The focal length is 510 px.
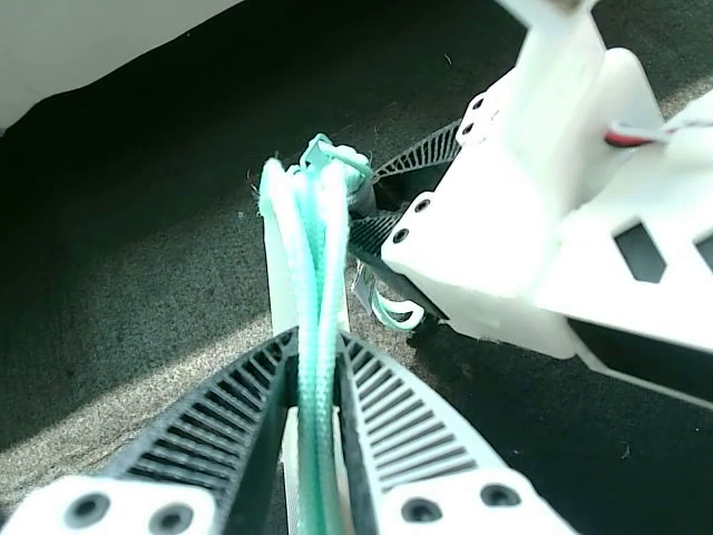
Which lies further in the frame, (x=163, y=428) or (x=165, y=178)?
(x=165, y=178)

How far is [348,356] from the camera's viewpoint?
0.12 metres

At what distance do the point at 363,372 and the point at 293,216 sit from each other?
0.05 meters

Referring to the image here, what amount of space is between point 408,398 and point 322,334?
0.03 m

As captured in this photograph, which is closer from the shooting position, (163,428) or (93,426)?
(163,428)

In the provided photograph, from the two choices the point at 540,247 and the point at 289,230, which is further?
the point at 289,230

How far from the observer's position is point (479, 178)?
0.371 ft

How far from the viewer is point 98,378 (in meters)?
0.30

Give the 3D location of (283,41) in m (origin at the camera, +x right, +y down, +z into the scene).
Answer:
(-0.043, -0.155, 0.359)

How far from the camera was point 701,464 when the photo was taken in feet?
0.78

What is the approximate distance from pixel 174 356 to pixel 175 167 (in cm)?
12.6

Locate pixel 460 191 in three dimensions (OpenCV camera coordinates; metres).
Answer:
(0.027, -0.016, 0.117)

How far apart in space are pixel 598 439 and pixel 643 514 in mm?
36

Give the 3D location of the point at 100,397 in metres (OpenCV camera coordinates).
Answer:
(-0.140, 0.078, 0.292)

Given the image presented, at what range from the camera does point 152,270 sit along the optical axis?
0.31 metres

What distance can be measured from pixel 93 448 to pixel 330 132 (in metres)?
0.23

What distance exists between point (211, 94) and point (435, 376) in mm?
242

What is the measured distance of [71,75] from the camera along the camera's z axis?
372 mm

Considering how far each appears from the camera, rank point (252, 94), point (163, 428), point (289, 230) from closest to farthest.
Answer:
point (163, 428), point (289, 230), point (252, 94)

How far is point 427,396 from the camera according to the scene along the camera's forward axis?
10.2 cm

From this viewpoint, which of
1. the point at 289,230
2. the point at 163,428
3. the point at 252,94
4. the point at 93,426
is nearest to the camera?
the point at 163,428

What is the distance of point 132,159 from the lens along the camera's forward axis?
34.5 centimetres

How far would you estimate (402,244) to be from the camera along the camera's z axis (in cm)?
13.1
